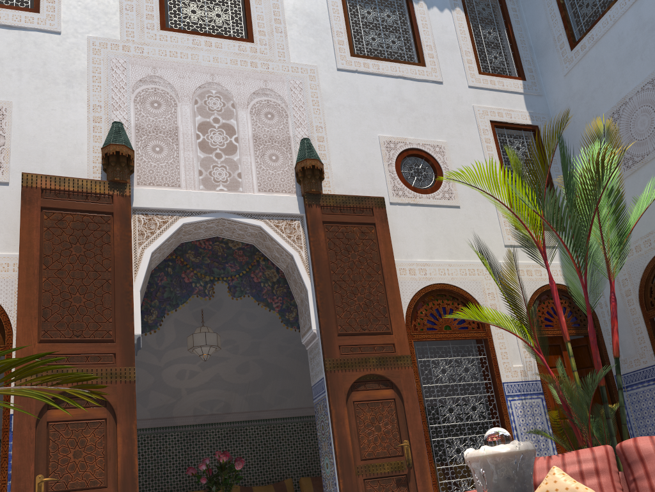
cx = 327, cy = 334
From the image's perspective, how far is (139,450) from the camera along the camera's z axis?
5.14m

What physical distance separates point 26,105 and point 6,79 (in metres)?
0.20

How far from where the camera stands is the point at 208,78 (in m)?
3.81

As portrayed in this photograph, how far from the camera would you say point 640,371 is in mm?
3949

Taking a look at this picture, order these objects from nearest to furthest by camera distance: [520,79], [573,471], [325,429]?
[573,471] → [325,429] → [520,79]

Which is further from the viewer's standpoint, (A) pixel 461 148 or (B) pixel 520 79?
(B) pixel 520 79

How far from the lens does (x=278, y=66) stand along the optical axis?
4023 millimetres

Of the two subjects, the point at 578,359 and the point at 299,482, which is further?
the point at 299,482

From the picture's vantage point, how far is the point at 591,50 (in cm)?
430

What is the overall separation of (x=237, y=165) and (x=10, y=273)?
151 centimetres

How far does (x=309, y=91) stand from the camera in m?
4.04

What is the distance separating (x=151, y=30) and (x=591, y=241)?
3166 mm

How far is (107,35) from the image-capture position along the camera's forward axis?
12.1 feet

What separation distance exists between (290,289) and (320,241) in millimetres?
425

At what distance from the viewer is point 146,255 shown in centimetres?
330

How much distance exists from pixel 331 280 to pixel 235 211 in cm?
75

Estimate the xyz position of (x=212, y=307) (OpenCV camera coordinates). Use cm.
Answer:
(-118, -28, 576)

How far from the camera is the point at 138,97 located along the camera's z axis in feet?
11.8

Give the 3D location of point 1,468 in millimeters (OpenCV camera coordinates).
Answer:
(-1609, 660, 2767)

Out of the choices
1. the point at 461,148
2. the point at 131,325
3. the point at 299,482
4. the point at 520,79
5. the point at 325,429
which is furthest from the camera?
the point at 299,482

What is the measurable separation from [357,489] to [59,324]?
6.09 ft

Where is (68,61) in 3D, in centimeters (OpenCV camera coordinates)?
(-164, -172, 355)
